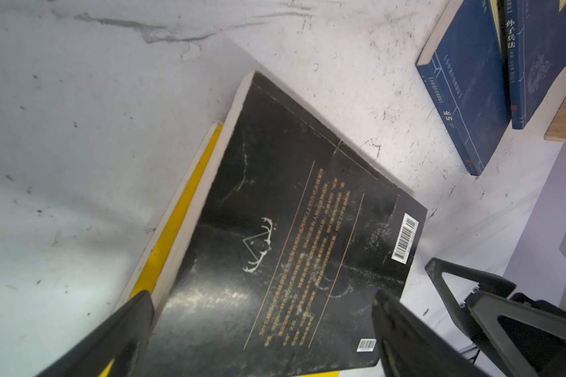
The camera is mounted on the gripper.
<question>If I put my fingers on the left side of the navy book at [462, 66], from the camera's view, are they between the navy book at [462, 66] and the black book at [302, 228]?</question>
<answer>Yes</answer>
<question>From the camera's view, which side of the navy book at [462, 66] should you push, left or right, to slide it away from the black book at [302, 228]?</question>
<answer>Left</answer>
<question>If the two were slid sideways, each keeping its distance from the camera, until they overlapped in the picture, which of the navy book at [462, 66] or the black book at [302, 228] would be on top?</question>
<answer>The black book</answer>
